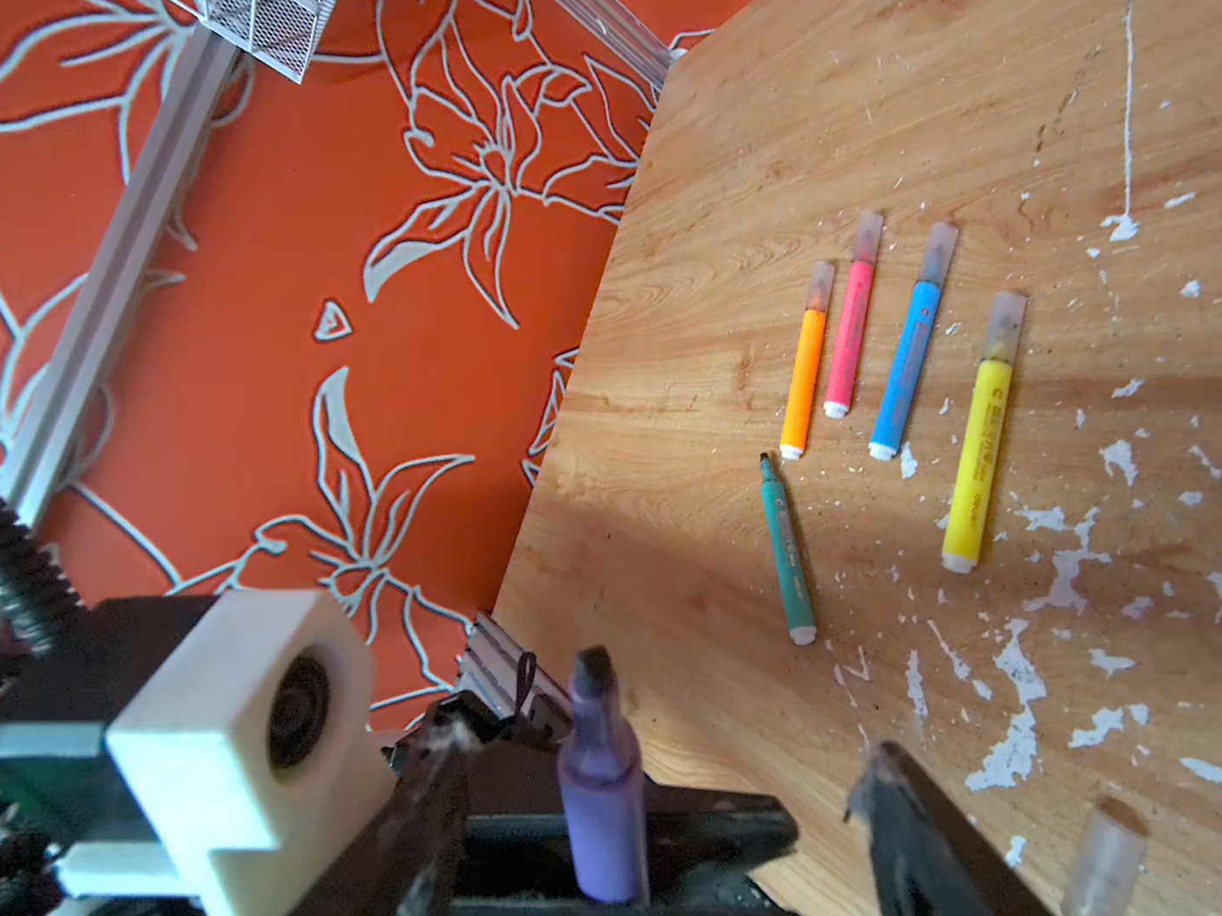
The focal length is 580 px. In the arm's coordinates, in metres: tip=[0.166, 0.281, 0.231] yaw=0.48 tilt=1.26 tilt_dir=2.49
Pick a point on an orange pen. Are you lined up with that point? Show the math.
Orange pen: at (798, 418)
Spot straight below the gripper: (1147, 805)
Gap right in the picture: about -0.109 m
Gap up in the picture: about 0.211 m
Picture right, in the arm's axes = (cos(yaw), sin(yaw)) = (cos(0.48), sin(0.48)) = (0.887, 0.462)
Picture up, in the arm's axes = (-sin(yaw), cos(yaw)) = (-0.462, 0.887)
Move = gap right * picture right + gap up * picture up = -0.109 * (0.887, 0.462) + 0.211 * (-0.462, 0.887) = (-0.194, 0.137) m
Goal = tip + move = (0.166, 0.281) + (-0.194, 0.137) = (-0.028, 0.418) m
Distance to move = sqrt((-0.194)^2 + 0.137^2) = 0.237 m
Lined up (within 0.02 m)? 0.237 >= 0.02, so no
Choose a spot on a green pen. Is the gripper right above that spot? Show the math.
Green pen: at (786, 554)
Spot straight below the gripper: (1147, 805)
Gap right in the picture: about -0.133 m
Gap up in the picture: about 0.129 m
Picture right, in the arm's axes = (cos(yaw), sin(yaw)) = (cos(0.48), sin(0.48)) = (0.887, 0.462)
Picture up, in the arm's axes = (-sin(yaw), cos(yaw)) = (-0.462, 0.887)
Move = gap right * picture right + gap up * picture up = -0.133 * (0.887, 0.462) + 0.129 * (-0.462, 0.887) = (-0.178, 0.053) m
Goal = tip + move = (0.166, 0.281) + (-0.178, 0.053) = (-0.012, 0.334) m
Distance to move = sqrt((-0.178)^2 + 0.053^2) = 0.186 m
Lined up (within 0.02 m)? 0.186 >= 0.02, so no
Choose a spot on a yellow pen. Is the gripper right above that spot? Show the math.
Yellow pen: at (982, 443)
Spot straight below the gripper: (1147, 805)
Gap right in the picture: about -0.008 m
Gap up in the picture: about 0.141 m
Picture right, in the arm's axes = (cos(yaw), sin(yaw)) = (cos(0.48), sin(0.48)) = (0.887, 0.462)
Picture up, in the arm's axes = (-sin(yaw), cos(yaw)) = (-0.462, 0.887)
Move = gap right * picture right + gap up * picture up = -0.008 * (0.887, 0.462) + 0.141 * (-0.462, 0.887) = (-0.072, 0.121) m
Goal = tip + move = (0.166, 0.281) + (-0.072, 0.121) = (0.094, 0.402) m
Distance to move = sqrt((-0.072)^2 + 0.121^2) = 0.141 m
Lined up (within 0.02 m)? 0.141 >= 0.02, so no
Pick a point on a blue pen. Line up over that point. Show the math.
Blue pen: at (941, 241)
Spot straight below the gripper: (1147, 805)
Gap right in the picture: about 0.007 m (measured in the arm's xy plane; from this camera angle, the point appears left of the landing spot)
Gap up in the picture: about 0.267 m
Picture right, in the arm's axes = (cos(yaw), sin(yaw)) = (cos(0.48), sin(0.48)) = (0.887, 0.462)
Picture up, in the arm's axes = (-sin(yaw), cos(yaw)) = (-0.462, 0.887)
Move = gap right * picture right + gap up * picture up = 0.007 * (0.887, 0.462) + 0.267 * (-0.462, 0.887) = (-0.117, 0.240) m
Goal = tip + move = (0.166, 0.281) + (-0.117, 0.240) = (0.049, 0.521) m
Distance to move = sqrt((-0.117)^2 + 0.240^2) = 0.267 m
Already lined up (within 0.02 m)? 0.267 >= 0.02, so no
